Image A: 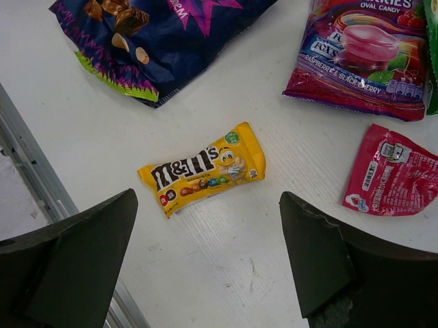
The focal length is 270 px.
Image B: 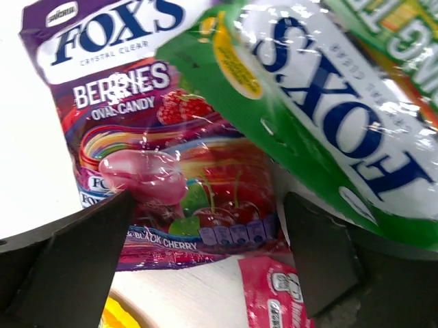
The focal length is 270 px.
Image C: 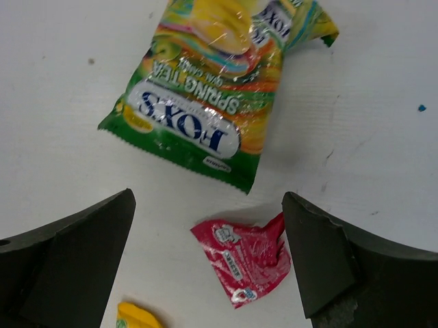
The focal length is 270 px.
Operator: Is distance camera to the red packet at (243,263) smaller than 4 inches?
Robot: nope
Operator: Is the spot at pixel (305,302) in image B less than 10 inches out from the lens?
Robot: yep
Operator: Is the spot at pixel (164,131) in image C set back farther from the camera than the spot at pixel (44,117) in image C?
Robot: nope
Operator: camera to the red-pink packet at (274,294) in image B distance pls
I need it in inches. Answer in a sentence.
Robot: The distance between the lens and the red-pink packet at (274,294) in image B is 6.6 inches.
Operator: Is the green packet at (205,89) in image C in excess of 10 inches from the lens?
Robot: nope
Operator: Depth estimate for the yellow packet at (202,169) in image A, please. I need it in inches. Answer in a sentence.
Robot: The yellow packet at (202,169) in image A sits 10.9 inches from the camera.
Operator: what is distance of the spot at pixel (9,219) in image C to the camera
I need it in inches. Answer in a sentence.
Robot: The distance between the lens and the spot at pixel (9,219) in image C is 12.6 inches.
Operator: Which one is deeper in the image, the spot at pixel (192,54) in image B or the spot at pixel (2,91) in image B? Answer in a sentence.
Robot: Comparing the spot at pixel (2,91) in image B with the spot at pixel (192,54) in image B, the object at greater depth is the spot at pixel (2,91) in image B.
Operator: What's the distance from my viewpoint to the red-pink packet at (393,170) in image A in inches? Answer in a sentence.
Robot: The camera depth at the red-pink packet at (393,170) in image A is 10.4 inches.
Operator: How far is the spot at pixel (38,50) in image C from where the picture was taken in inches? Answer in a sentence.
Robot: The picture puts the spot at pixel (38,50) in image C at a depth of 10.5 inches.
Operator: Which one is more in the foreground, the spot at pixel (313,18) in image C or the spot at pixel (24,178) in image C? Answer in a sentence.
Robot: Comparing how far the spot at pixel (313,18) in image C and the spot at pixel (24,178) in image C are from the camera, the nearer is the spot at pixel (313,18) in image C.
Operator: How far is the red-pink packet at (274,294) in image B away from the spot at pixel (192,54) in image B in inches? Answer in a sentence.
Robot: The straight-line distance between the red-pink packet at (274,294) in image B and the spot at pixel (192,54) in image B is 5.8 inches.
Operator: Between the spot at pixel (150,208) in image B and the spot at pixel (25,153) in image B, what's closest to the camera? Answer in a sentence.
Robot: Of the spot at pixel (25,153) in image B and the spot at pixel (150,208) in image B, the one nearer the lens is the spot at pixel (150,208) in image B.
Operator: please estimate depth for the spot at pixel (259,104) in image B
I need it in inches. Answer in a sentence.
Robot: The estimated depth of the spot at pixel (259,104) in image B from the camera is 4.1 inches.
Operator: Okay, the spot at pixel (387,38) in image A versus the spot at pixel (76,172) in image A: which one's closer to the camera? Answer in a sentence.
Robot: From the camera's viewpoint, the closer of the spot at pixel (387,38) in image A and the spot at pixel (76,172) in image A is the spot at pixel (387,38) in image A.
